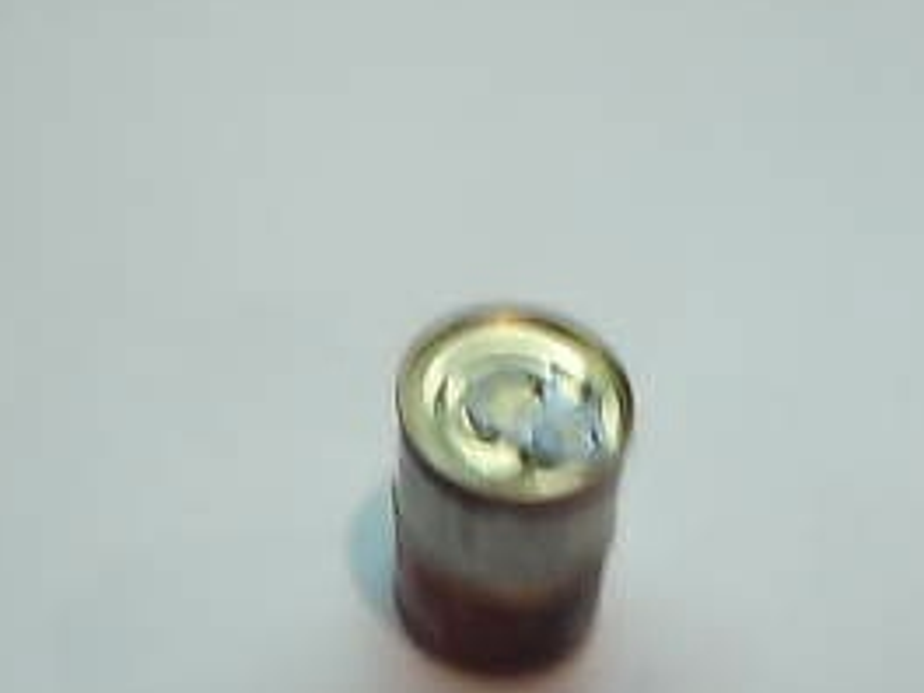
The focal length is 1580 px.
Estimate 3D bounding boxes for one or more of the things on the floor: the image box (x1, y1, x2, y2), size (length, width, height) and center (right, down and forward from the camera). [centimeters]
small metal can: [396, 308, 634, 672], [5.5, 5.1, 7.3], [0.9, 3.8, 38.6] cm

